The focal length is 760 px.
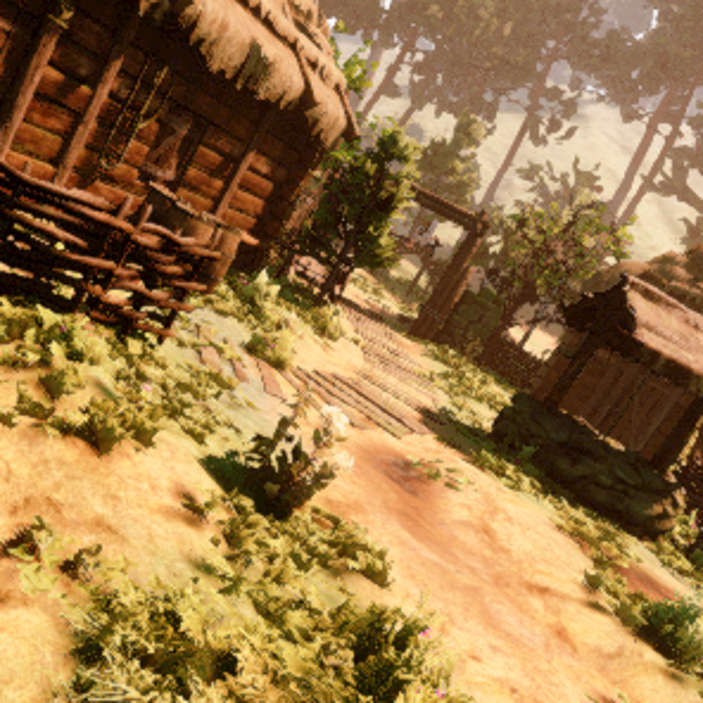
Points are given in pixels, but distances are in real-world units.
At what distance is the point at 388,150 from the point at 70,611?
1206 centimetres

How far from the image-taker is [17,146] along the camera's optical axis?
8.62 meters

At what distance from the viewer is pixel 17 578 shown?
9.67ft

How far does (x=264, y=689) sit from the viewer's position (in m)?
2.97

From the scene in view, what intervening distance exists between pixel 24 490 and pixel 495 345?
20942 mm

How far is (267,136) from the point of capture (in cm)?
1330

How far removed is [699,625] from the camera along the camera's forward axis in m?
6.98

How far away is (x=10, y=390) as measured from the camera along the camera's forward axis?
439 centimetres

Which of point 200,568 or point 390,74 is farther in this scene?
point 390,74

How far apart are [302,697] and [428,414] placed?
28.5ft

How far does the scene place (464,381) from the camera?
17204 mm

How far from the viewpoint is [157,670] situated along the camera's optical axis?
279 centimetres

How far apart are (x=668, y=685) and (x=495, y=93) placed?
6814 cm

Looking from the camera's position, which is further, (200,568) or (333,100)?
(333,100)

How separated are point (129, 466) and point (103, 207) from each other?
2168 mm

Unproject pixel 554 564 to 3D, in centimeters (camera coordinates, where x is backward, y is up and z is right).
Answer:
(-754, -191, 173)

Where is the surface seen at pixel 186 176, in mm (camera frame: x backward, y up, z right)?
(-11908, 2838, -2710)

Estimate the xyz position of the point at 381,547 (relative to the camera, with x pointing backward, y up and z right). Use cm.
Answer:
(-583, -143, 16)

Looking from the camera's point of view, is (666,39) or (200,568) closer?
(200,568)

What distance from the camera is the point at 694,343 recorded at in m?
11.0

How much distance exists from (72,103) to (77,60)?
53cm

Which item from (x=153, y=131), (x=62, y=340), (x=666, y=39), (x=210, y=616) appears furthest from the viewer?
(x=666, y=39)

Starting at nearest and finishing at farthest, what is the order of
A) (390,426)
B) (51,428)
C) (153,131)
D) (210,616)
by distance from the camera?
(210,616) → (51,428) → (390,426) → (153,131)
